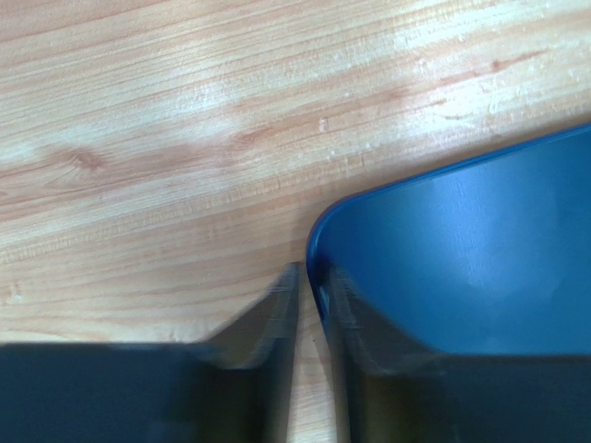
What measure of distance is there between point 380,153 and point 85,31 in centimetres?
10.8

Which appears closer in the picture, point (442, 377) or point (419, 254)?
point (442, 377)

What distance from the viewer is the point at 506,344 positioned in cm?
15.7

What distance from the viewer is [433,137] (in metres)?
0.143

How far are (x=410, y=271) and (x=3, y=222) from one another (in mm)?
150

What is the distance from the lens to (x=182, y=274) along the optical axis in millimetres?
153

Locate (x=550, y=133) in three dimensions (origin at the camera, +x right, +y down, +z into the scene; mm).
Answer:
(95, -33, 143)

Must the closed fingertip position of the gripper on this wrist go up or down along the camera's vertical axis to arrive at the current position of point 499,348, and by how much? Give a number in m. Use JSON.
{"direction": "down", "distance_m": 0.031}

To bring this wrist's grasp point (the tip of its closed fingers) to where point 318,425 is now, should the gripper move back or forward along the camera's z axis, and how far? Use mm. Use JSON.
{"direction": "forward", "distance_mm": 19}

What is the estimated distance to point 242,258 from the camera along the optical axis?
0.152 metres

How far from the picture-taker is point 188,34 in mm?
136

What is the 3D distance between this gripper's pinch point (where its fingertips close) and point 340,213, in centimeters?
2.5

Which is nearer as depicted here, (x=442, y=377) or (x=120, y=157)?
(x=442, y=377)

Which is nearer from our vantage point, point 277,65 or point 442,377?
point 442,377

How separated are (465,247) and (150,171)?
0.391 feet

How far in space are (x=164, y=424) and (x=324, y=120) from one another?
12.4 cm

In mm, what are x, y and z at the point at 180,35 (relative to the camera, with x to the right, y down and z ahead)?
(-38, -62, 136)

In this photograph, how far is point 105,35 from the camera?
0.135 meters

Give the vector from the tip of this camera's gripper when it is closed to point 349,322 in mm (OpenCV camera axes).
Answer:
(5, 2, -59)

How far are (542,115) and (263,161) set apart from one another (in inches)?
4.09

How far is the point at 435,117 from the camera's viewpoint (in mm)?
142

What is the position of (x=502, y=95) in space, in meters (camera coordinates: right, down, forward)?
(0.075, -0.046, 0.140)

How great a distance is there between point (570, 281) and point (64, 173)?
194 millimetres

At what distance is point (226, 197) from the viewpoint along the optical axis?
0.483 feet

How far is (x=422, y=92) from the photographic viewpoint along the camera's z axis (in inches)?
5.51
